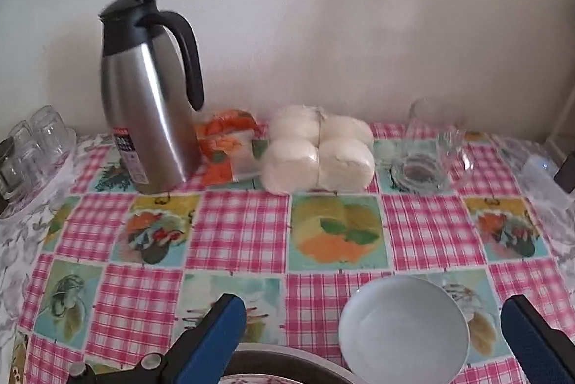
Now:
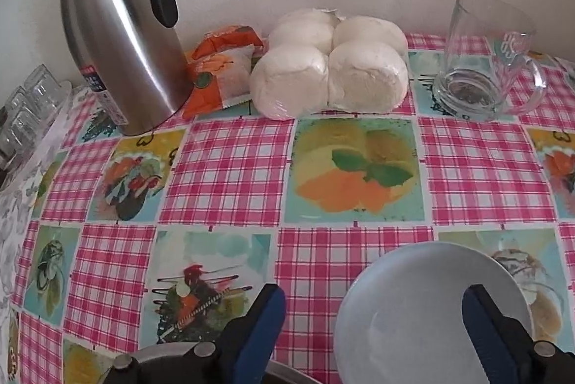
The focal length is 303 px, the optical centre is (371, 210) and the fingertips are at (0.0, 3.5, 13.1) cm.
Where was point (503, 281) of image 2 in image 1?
[451, 304]
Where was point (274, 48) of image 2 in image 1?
[279, 139]
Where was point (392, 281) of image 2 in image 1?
[373, 303]
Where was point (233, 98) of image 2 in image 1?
[241, 174]
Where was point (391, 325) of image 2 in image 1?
[372, 333]
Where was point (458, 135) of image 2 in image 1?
[410, 207]
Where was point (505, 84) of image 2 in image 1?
[447, 164]
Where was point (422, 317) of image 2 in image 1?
[393, 327]
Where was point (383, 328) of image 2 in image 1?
[367, 335]
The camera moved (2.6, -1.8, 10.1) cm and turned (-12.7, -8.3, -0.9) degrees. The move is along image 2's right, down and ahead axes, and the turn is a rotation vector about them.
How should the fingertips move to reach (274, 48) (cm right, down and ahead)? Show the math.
In image 1: (279, 139)
Lens distortion: too large to triangulate
Depth ≈ 23.2 cm
Right of the camera ≈ -8.6 cm
Down from the camera ≈ -14.4 cm
Offset = (right, down, depth) − fingertips = (-8.6, -14.4, 23.2) − (0.0, 3.5, 13.1) = (-8.6, -17.9, 10.1) cm
Would closing now pinch that exact spot? no
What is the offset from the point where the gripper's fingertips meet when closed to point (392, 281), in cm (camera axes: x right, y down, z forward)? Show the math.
In image 1: (373, 303)
Lens distortion: small
Without the rotation = (373, 303) rotated by (12.7, 8.3, 0.9) degrees = (416, 234)
Shift in y = 234 − 281 = -47 px
Pixels from centre = 234 − 210 = 24 px
Depth = (focal length × move down − pixels from centre × move ahead) / shift = (303 × (-1.8) − 24 × 10.1) / (-47) = (-545.4 − 242.4) / (-47) = -787.8 / (-47) = 16.8 cm
Right of the camera = (x − centre x) × depth / focal length = (392 − 371) × 16.8 / 303 = 1.2 cm
Down from the camera = (y − centre y) × depth / focal length = (281 − 210) × 16.8 / 303 = 3.9 cm
Offset = (right, down, depth) − fingertips = (1.2, 3.9, 16.8) − (0.0, 3.5, 13.1) = (1.2, 0.4, 3.7) cm
Would closing now pinch that exact spot? no
